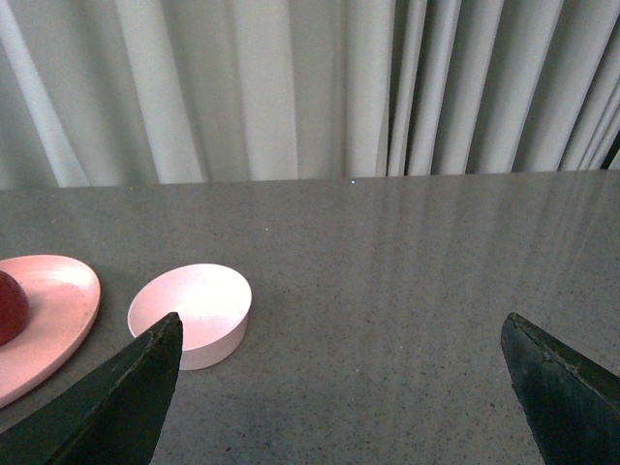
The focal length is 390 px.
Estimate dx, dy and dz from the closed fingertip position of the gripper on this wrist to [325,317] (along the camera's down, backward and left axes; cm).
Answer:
(6.7, -33.0, -1.0)

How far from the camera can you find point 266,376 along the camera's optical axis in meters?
0.365

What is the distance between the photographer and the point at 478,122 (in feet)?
2.280

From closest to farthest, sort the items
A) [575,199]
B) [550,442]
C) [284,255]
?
[550,442], [284,255], [575,199]

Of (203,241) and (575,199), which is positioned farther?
(575,199)

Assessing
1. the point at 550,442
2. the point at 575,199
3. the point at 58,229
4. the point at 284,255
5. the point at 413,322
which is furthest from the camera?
the point at 575,199

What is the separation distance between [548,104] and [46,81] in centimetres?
84.1

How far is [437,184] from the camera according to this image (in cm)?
72.9

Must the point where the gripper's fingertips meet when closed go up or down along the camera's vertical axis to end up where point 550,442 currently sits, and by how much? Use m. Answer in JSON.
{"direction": "down", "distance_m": 0.022}

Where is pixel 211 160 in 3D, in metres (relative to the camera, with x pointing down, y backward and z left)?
(-0.148, -0.741, 0.190)

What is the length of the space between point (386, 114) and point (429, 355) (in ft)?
1.393

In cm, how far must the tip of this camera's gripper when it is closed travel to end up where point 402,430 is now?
26.7

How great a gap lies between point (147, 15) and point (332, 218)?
0.409 metres

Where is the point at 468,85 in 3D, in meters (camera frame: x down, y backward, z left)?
(-0.250, -0.632, -0.261)

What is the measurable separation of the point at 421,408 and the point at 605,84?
643 millimetres

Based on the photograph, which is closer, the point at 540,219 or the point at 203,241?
the point at 203,241

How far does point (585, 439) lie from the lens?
7.4 centimetres

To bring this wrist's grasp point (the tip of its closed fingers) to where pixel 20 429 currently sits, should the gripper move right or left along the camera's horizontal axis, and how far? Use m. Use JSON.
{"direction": "left", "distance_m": 0.055}

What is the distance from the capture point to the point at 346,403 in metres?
0.340

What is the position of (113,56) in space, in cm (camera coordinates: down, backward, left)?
(-29.8, -63.0, 32.4)

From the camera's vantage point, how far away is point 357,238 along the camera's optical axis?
0.567 meters

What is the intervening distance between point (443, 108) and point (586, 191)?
0.309 metres

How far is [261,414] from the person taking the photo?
1.087 feet

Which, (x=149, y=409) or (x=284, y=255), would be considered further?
(x=284, y=255)

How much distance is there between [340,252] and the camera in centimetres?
53.8

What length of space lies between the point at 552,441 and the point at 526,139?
0.766 metres

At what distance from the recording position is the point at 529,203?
65.5 centimetres
